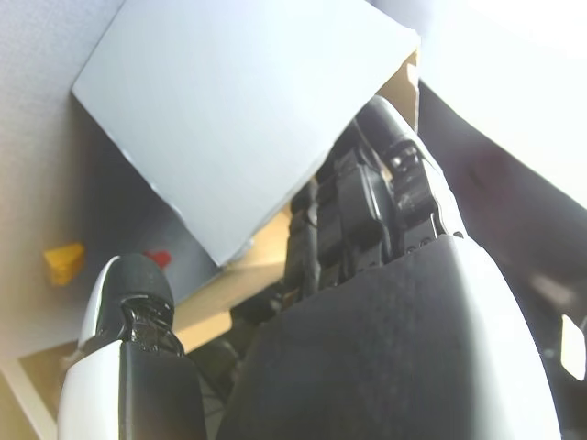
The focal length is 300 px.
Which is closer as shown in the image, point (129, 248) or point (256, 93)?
point (256, 93)

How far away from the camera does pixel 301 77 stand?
14.3cm

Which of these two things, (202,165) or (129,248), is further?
(129,248)

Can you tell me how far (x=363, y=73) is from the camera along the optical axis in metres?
0.14

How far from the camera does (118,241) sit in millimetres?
341

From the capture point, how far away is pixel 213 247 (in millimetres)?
157

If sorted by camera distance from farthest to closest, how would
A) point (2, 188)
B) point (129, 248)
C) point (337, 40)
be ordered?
1. point (129, 248)
2. point (2, 188)
3. point (337, 40)

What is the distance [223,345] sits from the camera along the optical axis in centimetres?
244.1

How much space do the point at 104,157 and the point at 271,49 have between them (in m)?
0.19

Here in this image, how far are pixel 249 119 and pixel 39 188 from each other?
0.20 meters

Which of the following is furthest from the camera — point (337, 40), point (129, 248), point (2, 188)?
point (129, 248)

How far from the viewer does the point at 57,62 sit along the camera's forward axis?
0.18m

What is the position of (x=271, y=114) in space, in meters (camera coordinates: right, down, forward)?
(-0.021, -0.059, 0.147)

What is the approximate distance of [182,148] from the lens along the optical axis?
0.16 m

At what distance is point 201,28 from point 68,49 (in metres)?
0.09

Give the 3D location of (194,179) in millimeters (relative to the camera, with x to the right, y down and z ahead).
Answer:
(-63, -29, 160)

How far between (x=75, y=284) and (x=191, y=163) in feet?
0.95

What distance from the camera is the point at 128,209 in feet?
1.03

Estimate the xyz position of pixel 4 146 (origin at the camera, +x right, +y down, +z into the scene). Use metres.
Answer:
(-0.202, -0.057, 0.191)

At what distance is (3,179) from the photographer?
0.20 m

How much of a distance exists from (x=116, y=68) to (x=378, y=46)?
0.16m

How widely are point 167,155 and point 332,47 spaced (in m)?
0.10

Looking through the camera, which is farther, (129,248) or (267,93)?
(129,248)
